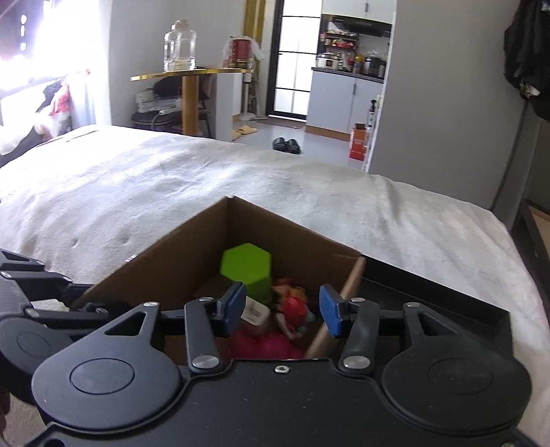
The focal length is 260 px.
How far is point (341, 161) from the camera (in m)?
1.92
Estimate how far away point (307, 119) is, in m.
2.49
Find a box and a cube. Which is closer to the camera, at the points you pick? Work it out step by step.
Box: pixel (360, 135), depth ≈ 187.3 cm
Cube: pixel (245, 263), depth ≈ 22.2 cm
Comparison: 22.2 < 187.3
Answer: cube
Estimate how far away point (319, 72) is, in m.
2.18
